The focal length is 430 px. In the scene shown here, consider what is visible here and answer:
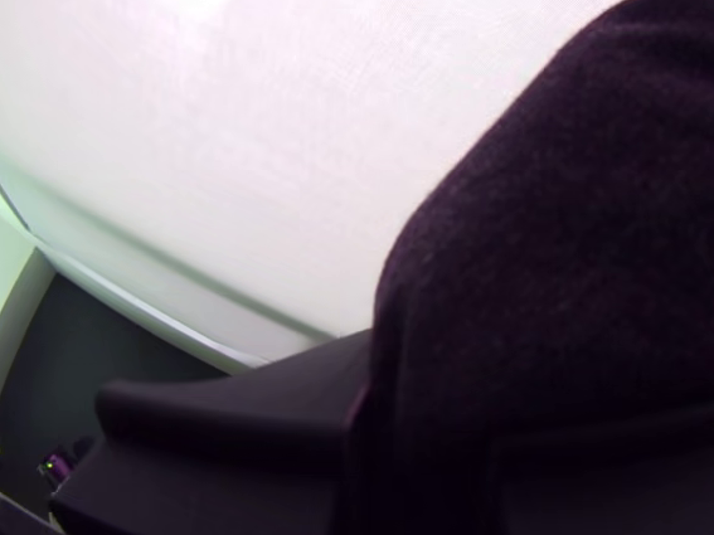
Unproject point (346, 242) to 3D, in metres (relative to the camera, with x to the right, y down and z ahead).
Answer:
(-0.011, -0.027, 0.464)

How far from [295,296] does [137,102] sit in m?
0.385

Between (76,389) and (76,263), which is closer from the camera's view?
(76,263)

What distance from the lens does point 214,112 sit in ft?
1.139

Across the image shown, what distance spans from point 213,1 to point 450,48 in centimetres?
16.3

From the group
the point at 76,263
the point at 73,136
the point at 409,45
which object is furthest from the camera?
the point at 76,263

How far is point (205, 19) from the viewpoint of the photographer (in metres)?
0.256

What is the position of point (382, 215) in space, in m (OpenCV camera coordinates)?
(0.023, -0.047, 0.396)

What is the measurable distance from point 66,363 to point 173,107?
5.727 feet

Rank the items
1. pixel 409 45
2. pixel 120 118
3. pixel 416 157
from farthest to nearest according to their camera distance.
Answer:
pixel 120 118
pixel 416 157
pixel 409 45

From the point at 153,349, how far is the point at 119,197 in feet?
4.479

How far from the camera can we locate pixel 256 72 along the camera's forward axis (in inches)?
11.34

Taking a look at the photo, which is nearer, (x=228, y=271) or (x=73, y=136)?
(x=73, y=136)

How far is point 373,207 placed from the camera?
38.8 centimetres

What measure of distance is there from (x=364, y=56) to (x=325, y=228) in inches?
8.98

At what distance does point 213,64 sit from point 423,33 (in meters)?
0.170

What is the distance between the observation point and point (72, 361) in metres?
1.579

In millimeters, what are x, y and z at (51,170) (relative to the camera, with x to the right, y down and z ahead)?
(-569, -152, 632)

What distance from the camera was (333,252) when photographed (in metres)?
0.494

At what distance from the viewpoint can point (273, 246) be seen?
0.538m

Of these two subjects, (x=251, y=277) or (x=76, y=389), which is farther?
(x=76, y=389)

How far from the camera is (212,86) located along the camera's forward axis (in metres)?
0.317

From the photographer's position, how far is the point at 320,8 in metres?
0.224
